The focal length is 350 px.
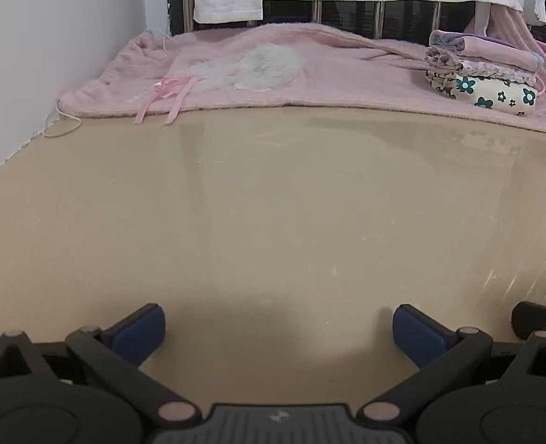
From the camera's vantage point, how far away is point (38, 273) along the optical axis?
186 millimetres

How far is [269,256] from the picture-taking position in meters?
0.200

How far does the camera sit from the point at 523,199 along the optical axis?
25.3cm

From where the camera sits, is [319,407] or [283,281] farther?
[283,281]

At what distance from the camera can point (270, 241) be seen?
21.1 cm

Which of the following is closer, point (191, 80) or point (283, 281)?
point (283, 281)

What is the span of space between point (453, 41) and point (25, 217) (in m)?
0.547

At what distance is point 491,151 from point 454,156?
0.068m

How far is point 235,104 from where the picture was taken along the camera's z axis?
0.405 m

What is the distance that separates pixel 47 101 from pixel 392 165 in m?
0.457

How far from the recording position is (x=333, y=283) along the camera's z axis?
18.2 centimetres

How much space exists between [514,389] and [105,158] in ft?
1.144

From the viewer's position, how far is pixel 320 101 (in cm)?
40.7

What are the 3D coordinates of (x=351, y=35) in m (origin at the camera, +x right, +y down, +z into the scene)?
(0.150, -0.363, 0.600)

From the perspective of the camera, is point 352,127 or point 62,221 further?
point 352,127

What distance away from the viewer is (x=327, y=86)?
1.437ft

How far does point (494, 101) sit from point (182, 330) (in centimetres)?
49.8

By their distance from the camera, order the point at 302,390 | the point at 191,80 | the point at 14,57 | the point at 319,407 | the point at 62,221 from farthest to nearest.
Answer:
the point at 191,80, the point at 14,57, the point at 62,221, the point at 302,390, the point at 319,407

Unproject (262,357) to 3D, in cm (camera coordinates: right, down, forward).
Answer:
(-0.5, 6.0, 14.7)

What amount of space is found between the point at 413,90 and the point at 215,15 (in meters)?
0.377

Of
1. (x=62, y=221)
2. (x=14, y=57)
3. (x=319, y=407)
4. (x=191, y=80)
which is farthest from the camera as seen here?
(x=191, y=80)

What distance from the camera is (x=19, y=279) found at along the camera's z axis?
18.0 cm

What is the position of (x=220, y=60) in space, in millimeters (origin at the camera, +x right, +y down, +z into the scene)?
(-84, -252, 504)
